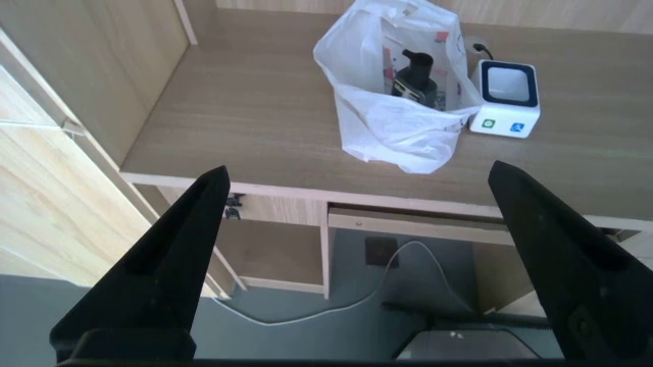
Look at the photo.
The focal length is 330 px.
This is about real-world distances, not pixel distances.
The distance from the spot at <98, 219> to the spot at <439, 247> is 98.0 cm.
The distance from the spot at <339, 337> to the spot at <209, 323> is 39.1 cm.
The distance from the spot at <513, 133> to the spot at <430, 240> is 70.0 cm.
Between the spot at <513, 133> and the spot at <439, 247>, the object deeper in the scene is the spot at <439, 247>.
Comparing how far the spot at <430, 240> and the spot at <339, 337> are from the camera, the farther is the spot at <430, 240>.
